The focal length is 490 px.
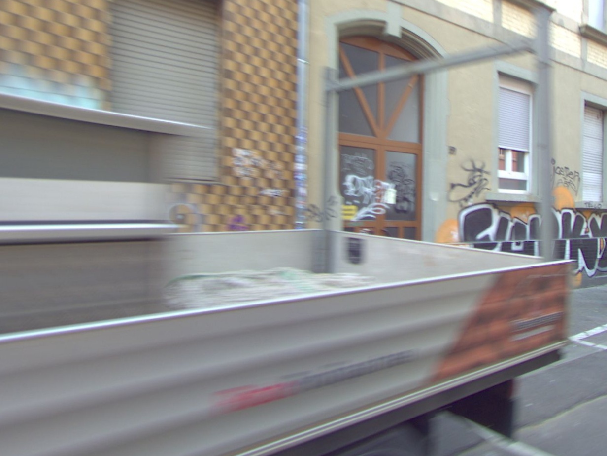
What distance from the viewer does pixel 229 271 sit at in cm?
355

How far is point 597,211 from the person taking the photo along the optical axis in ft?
32.5

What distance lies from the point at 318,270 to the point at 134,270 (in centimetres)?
140

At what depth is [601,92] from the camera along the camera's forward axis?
982 cm

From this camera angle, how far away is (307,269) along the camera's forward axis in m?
3.95

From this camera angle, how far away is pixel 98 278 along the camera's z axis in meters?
3.11

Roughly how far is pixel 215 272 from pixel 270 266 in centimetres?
44

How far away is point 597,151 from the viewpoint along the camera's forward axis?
10.2 metres

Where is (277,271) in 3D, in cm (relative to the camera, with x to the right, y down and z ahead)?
(-20, 32, 381)

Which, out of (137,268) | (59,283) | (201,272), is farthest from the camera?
(201,272)

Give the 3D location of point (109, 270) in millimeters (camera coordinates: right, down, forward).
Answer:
(-1188, 250, 3143)

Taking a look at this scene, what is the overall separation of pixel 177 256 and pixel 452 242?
1802 mm

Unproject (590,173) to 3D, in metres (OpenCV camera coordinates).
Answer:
(6.20, -1.12, 10.04)

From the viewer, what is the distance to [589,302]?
7680mm

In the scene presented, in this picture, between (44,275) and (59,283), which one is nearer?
(44,275)

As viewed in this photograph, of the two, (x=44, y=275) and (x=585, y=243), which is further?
(x=585, y=243)

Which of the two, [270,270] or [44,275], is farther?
[270,270]

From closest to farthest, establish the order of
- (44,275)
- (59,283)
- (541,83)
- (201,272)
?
(541,83)
(44,275)
(59,283)
(201,272)

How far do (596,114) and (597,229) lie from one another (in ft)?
7.87

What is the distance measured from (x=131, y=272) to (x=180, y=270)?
12.0 inches

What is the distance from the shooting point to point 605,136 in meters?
10.4

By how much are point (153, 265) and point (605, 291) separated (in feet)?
29.6

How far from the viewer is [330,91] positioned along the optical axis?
3.73 m
